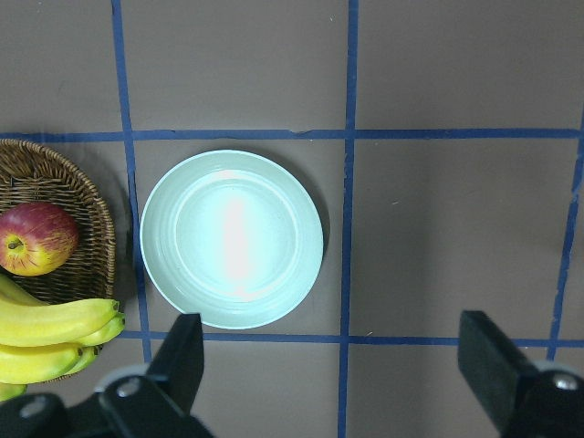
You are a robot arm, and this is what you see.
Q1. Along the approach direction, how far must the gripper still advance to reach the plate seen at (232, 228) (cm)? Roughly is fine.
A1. 31 cm.

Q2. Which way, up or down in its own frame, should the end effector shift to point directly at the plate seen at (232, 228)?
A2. Down.

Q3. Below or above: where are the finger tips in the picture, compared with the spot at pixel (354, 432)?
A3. Above.

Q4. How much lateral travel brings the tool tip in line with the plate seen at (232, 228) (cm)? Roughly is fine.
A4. Left by 9 cm.

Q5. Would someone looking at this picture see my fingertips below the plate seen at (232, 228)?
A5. Yes.

